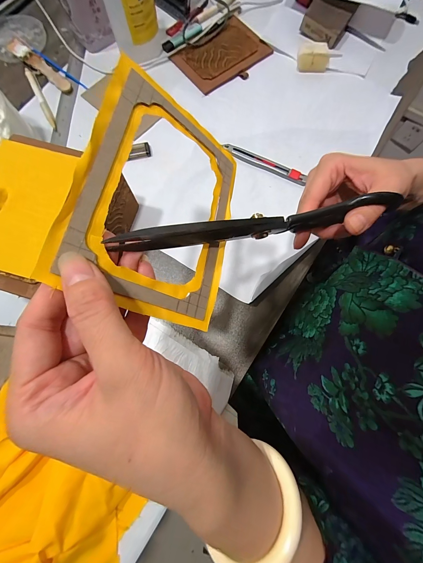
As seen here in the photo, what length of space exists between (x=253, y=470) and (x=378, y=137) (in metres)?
0.496

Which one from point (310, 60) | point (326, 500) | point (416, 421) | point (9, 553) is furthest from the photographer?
point (310, 60)

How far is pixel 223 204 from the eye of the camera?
0.655 ft

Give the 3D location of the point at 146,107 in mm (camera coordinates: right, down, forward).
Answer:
(-42, -112, 160)

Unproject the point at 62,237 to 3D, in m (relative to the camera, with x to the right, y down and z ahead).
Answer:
(-0.074, -0.022, 0.124)

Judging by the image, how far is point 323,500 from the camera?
20.2cm

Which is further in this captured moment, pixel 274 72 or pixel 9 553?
pixel 274 72

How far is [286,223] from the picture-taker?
20.2 centimetres

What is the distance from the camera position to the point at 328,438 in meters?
0.191

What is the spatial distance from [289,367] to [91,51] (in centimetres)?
62.5

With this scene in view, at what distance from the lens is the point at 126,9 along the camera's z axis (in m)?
0.370

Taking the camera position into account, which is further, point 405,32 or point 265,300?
point 405,32

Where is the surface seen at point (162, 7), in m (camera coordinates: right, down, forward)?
(-0.093, -0.519, 0.475)

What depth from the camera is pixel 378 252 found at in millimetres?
238

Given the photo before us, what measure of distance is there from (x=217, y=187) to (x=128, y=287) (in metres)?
0.109

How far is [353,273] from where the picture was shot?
10.03 inches

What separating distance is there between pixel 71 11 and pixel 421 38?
2.043 feet

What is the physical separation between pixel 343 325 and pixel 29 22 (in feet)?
2.428

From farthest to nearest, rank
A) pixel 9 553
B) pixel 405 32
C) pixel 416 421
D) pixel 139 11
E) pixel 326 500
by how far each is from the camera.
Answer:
1. pixel 405 32
2. pixel 139 11
3. pixel 9 553
4. pixel 326 500
5. pixel 416 421

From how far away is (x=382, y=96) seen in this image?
1.414 ft

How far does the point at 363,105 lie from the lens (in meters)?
0.426

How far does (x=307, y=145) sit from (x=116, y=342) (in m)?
0.437

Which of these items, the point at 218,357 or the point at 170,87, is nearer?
the point at 218,357
